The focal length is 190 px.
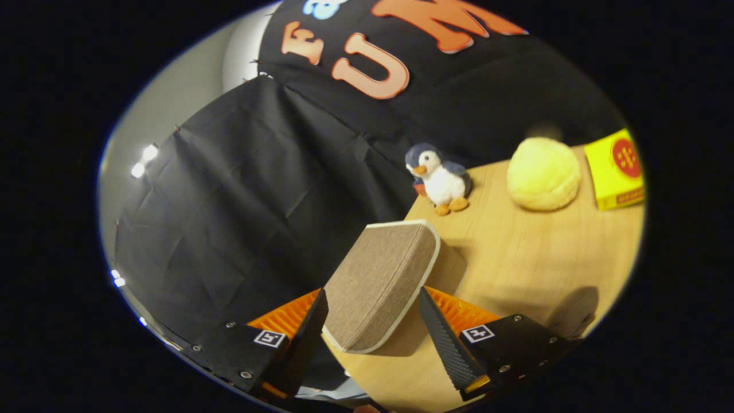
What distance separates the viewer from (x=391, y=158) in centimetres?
94.0

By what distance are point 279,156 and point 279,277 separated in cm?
68.2

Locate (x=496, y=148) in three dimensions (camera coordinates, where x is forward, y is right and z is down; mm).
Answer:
(510, 428, -259)

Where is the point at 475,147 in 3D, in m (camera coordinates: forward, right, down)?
(0.584, 0.379, -0.284)

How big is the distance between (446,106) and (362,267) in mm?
612

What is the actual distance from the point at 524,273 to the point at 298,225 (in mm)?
855

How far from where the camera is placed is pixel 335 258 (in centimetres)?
87.6

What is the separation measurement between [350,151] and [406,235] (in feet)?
2.52

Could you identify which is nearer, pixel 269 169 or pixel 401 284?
pixel 401 284

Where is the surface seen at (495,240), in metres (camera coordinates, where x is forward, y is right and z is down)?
(0.339, 0.261, 0.065)

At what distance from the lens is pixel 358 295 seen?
284 mm

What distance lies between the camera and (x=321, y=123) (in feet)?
2.88

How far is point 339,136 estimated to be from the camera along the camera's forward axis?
35.60 inches

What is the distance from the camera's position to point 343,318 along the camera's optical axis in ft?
0.86

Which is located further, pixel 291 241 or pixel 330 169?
pixel 330 169

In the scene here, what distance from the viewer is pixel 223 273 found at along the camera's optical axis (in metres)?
0.62

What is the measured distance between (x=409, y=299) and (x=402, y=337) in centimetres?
9.3

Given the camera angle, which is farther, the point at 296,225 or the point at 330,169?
the point at 330,169

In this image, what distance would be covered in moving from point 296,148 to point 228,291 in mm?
887

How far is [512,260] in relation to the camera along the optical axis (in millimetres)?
273

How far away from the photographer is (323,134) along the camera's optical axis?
2.926ft
